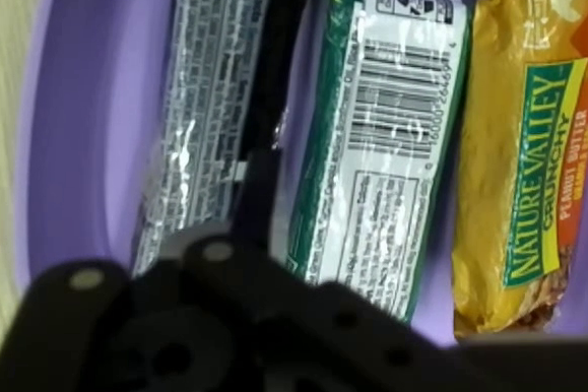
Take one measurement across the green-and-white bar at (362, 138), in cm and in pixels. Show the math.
True size ≈ 3.8 cm
Edge pixels: (315, 129), (445, 154)
Apparent size = sqrt((445 - 315)^2 + (154 - 129)^2) = 132 px
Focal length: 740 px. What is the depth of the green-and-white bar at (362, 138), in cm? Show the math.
Distance = focal length * true size / apparent size = 740 * 3.8 / 132 = 21.3 cm
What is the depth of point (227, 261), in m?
0.108
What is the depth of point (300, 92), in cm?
22.7
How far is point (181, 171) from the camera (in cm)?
20.4
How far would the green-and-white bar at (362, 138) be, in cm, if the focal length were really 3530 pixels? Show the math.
Distance = focal length * true size / apparent size = 3530 * 3.8 / 132 = 101.6 cm
